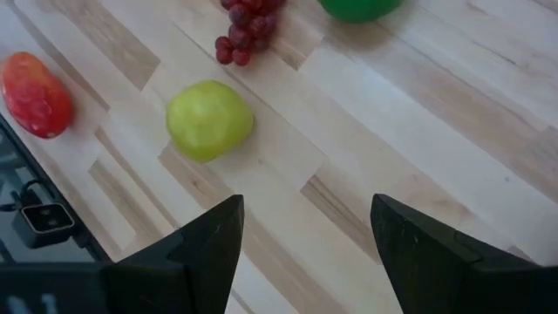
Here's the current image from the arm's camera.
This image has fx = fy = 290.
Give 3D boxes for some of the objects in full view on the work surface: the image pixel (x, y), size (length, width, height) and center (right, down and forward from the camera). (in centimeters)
green apple: [206, 121], [6.7, 6.2, 6.9], [-5.7, -3.1, 27.4] cm

